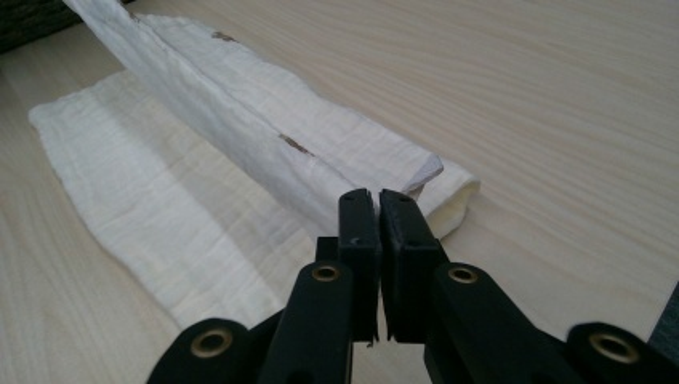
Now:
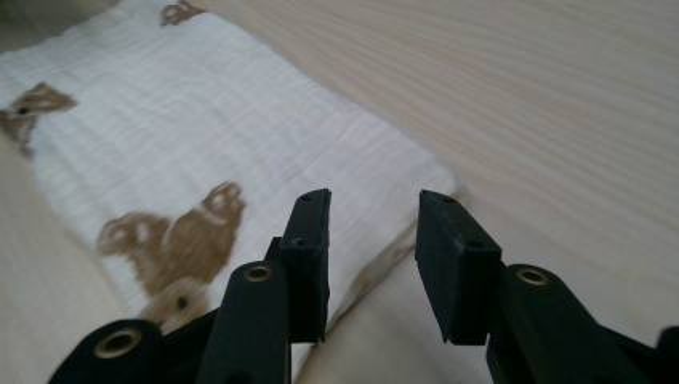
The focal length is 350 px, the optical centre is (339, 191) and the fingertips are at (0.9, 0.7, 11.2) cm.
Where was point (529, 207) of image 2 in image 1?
[516, 225]
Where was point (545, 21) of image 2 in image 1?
[528, 58]
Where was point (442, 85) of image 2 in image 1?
[439, 115]
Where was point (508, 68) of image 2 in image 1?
[496, 101]
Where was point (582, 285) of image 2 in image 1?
[562, 296]
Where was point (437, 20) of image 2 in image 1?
[433, 56]
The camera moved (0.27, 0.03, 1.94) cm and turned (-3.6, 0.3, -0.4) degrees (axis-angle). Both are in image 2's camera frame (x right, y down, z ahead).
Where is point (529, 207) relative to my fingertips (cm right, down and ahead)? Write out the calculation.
Match in image 1: (516, 225)
Lens distortion: small
With the camera's turn undone = (516, 225) rotated by (3.6, -0.3, 0.4) degrees = (513, 204)
Shift in x = 513 - 529 = -16 px
Pixels from centre = 513 - 339 = 174 px
Depth = (focal length * move right - pixels from centre * move ahead) / shift = (350 * 0.27 - 174 * 1.94) / (-16) = (94.5 - 337.56) / (-16) = -243.06 / (-16) = 15.2 cm
Right of the camera = (x - centre x) * depth / focal length = (529 - 339) * 15.2 / 350 = 8.3 cm
Down from the camera = (y - centre y) * depth / focal length = (207 - 191) * 15.2 / 350 = 0.7 cm
Offset = (right, down, depth) - fingertips = (8.3, 0.7, 15.2) - (0.9, 0.7, 11.2) = (7.4, 0.0, 4.0) cm
Would the fingertips close on that exact spot? no
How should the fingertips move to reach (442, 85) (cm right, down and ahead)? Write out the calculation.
Match in image 1: (439, 115)
Lens distortion: small
With the camera's turn undone = (439, 115) rotated by (3.6, -0.3, 0.4) degrees = (439, 92)
Shift in y = 92 - 85 = 7 px, too small to triangulate
Estimated depth ≈ 20.7 cm
Right of the camera = (x - centre x) * depth / focal length = (442 - 339) * 20.7 / 350 = 6.1 cm
Down from the camera = (y - centre y) * depth / focal length = (85 - 191) * 20.7 / 350 = -6.3 cm
Offset = (right, down, depth) - fingertips = (6.1, -6.3, 20.7) - (0.9, 0.7, 11.2) = (5.2, -7.0, 9.5) cm
Would the fingertips close on that exact spot? no
